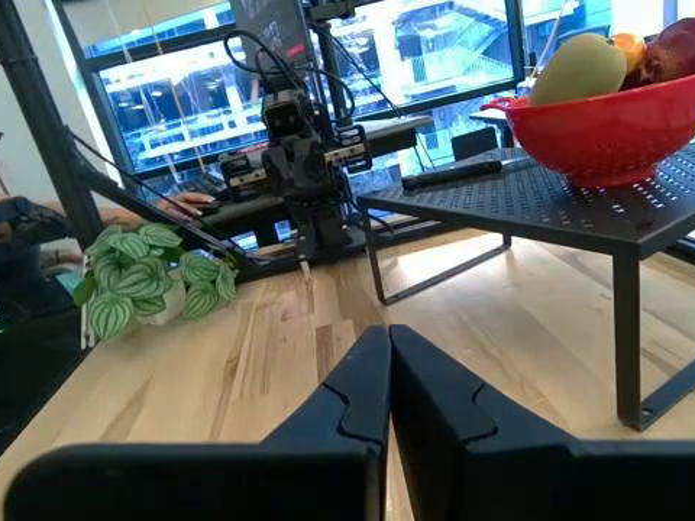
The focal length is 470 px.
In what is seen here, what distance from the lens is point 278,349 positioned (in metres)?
0.53

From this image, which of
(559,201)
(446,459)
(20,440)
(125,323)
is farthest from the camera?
(125,323)

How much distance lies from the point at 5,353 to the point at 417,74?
139.93 inches

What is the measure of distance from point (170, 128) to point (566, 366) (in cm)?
381.8

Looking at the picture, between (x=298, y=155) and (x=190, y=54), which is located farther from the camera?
(x=190, y=54)

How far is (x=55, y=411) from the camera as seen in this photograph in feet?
1.68

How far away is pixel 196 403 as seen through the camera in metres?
0.47

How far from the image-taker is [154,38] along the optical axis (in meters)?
3.60

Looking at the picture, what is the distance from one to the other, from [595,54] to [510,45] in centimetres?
385.7

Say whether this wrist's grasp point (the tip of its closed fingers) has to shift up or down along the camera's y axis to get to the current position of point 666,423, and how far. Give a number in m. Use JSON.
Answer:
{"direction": "down", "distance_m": 0.090}

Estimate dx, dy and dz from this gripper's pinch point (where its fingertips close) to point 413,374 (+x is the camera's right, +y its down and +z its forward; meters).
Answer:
(0.000, 0.000, -0.030)

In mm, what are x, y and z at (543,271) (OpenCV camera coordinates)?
(236, 13, 564)

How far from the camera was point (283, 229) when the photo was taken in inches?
44.21

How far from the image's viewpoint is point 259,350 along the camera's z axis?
0.54 meters

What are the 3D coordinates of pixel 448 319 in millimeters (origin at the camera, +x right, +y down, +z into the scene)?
(109, 63, 507)

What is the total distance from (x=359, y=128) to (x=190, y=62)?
136.04 inches

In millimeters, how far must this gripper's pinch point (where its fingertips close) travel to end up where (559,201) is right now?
294

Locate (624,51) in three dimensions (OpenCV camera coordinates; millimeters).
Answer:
(200, -151, 336)

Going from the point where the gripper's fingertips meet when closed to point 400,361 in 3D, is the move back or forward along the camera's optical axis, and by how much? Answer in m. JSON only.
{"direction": "back", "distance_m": 0.024}

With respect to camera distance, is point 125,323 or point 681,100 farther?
point 125,323

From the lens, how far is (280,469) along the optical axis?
35 mm

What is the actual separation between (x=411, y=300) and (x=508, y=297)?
0.11 meters

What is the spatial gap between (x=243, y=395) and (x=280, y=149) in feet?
0.94

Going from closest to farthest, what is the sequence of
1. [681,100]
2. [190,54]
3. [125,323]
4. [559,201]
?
[681,100] → [559,201] → [125,323] → [190,54]

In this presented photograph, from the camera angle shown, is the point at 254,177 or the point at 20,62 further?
the point at 20,62

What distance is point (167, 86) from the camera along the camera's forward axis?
11.772ft

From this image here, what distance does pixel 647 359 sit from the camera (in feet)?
1.22
